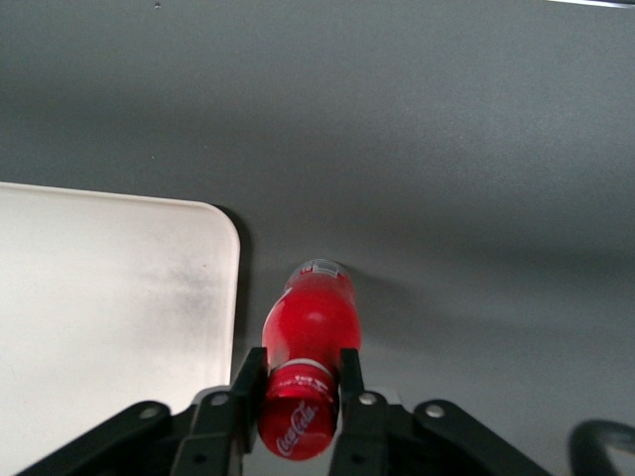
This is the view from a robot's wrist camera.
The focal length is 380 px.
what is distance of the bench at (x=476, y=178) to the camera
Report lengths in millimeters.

About 298 millimeters from the camera.

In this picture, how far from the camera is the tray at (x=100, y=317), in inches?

It's 12.2 inches away.

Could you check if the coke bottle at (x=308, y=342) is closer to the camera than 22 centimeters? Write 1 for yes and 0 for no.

1

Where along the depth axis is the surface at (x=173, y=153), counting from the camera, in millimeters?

298 millimeters from the camera.

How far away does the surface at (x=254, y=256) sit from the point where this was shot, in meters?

Roughly 0.305 meters.

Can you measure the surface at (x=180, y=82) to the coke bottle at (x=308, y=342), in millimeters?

My estimate is 236 millimeters.

